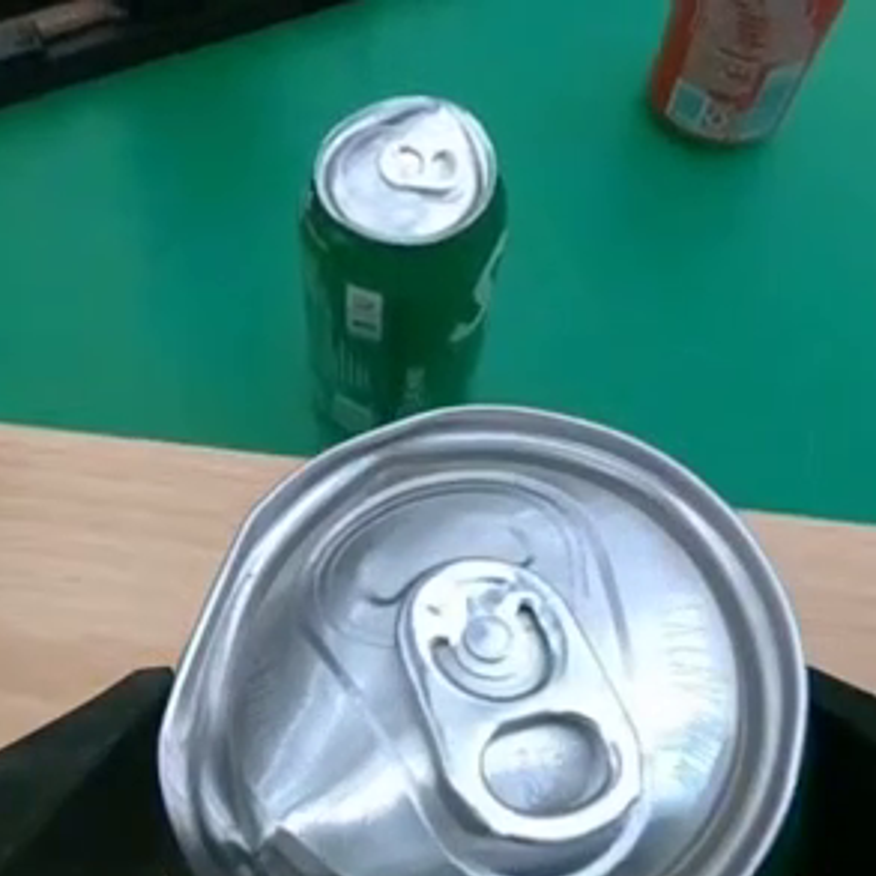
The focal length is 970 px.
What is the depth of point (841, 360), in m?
0.405
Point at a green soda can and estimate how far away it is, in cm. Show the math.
Location: (479, 722)
Edges: (159, 741), (805, 741)
Span in the image = 805 - 159 = 646 px
Real span ≈ 5.7 cm
Distance from the camera = focal length × real span / span in the image = 970 × 5.7 / 646 = 8.6 cm
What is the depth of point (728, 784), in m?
0.082
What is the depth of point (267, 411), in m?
0.393
